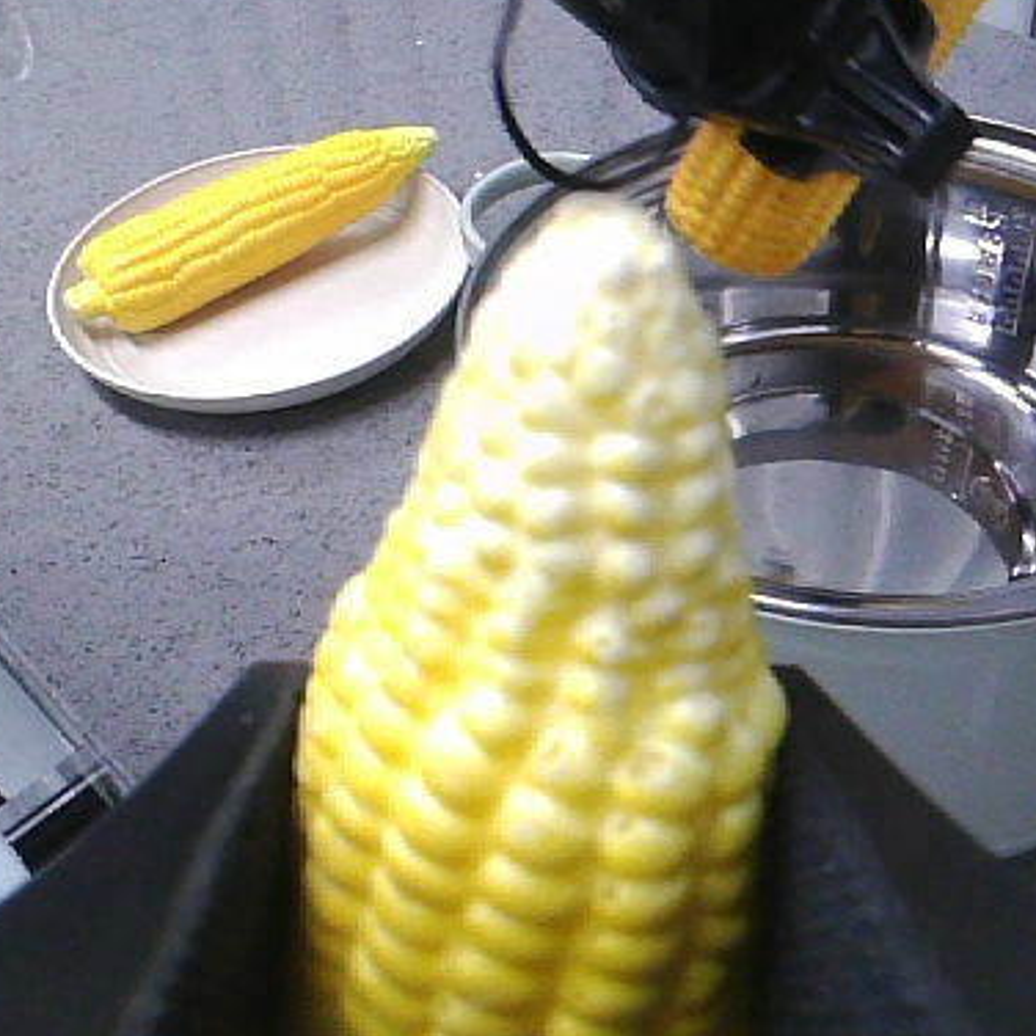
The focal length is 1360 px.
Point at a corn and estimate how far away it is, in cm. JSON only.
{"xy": [180, 257], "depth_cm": 62.4}
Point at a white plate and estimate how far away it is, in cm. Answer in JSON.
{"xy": [332, 315], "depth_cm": 64.0}
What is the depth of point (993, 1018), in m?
0.068
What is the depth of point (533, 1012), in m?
0.091
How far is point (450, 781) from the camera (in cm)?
8.8
